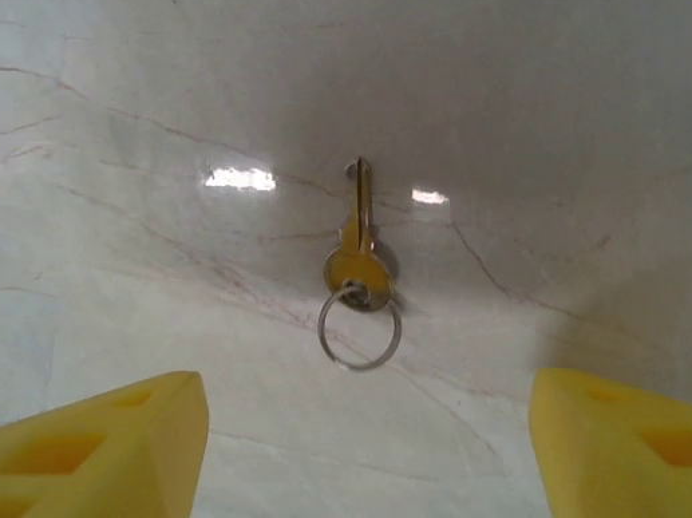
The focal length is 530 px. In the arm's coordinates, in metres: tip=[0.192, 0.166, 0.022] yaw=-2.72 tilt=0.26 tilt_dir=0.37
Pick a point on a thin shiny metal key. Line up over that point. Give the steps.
Thin shiny metal key: at (354, 264)
Spot straight below the gripper: (384, 341)
Gap right in the image ≈ -0.006 m
Gap up in the image ≈ 0.019 m
Image right, in the arm's axes = (cos(yaw), sin(yaw)) = (cos(-2.72), sin(-2.72)) = (-0.912, -0.409)
Image up, in the arm's axes = (-sin(yaw), cos(yaw)) = (0.409, -0.912)
Move = gap right × image right + gap up × image up = -0.006 × (-0.912, -0.409) + 0.019 × (0.409, -0.912) = (0.013, -0.015) m
New position = tip + move = (0.192, 0.166) + (0.013, -0.015) = (0.205, 0.151) m
Distance to move = √(0.013² + (-0.015)²) = 0.01985 m
Lined up to begin with (within 0.02 m)? 0.01985 < 0.02, so yes
